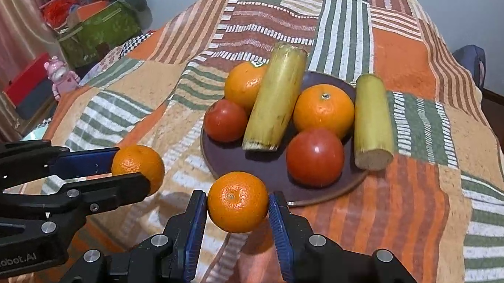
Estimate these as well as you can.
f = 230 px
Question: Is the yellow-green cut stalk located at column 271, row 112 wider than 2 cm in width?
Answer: yes

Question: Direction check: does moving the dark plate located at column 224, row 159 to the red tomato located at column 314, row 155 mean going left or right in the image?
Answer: right

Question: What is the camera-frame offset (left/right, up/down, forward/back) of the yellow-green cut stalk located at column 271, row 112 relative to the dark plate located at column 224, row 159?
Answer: right 4.4 cm, up 4.4 cm, back 2.6 cm

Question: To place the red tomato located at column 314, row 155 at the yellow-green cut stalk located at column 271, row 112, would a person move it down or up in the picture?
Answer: up

